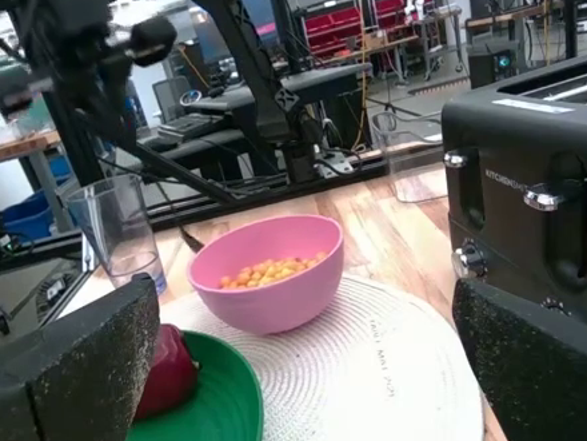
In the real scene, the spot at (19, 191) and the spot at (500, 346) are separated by 3686mm, point to point.
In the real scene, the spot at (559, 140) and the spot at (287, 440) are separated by 252mm, point to point.
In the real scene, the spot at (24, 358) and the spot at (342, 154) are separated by 818mm, point to point.
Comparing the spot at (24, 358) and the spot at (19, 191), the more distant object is the spot at (19, 191).
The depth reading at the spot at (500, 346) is 94mm.
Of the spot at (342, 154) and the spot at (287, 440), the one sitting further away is the spot at (342, 154).
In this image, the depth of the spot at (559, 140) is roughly 256mm.
